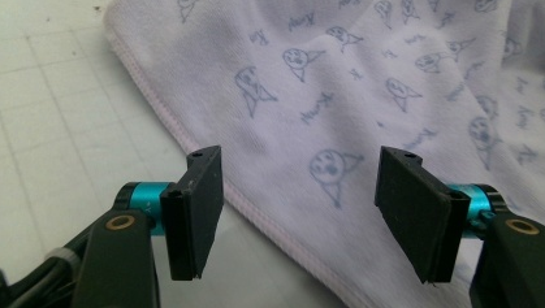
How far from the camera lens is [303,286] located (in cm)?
10.5

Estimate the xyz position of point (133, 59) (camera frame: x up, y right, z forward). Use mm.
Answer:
(43, -63, 128)

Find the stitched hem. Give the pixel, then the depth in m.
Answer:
[258,205], 0.096 m

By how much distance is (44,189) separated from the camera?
0.10 meters

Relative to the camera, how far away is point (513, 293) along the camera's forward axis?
0.169 ft

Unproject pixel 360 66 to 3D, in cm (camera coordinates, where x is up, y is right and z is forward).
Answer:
(5.0, 5.1, 16.2)

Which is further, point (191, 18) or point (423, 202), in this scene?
point (191, 18)

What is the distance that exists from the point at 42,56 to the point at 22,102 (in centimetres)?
3.1

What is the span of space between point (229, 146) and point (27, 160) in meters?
0.08

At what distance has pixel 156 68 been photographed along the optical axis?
0.401ft

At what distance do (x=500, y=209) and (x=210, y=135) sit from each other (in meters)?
0.09

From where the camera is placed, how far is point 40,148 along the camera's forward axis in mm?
111

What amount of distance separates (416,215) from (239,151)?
0.06m

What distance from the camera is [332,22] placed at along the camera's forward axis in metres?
0.17

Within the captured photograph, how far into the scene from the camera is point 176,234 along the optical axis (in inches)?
2.51

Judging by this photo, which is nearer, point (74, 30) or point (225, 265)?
point (225, 265)

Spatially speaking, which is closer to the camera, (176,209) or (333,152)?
(176,209)

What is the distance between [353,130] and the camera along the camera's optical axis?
0.12 m
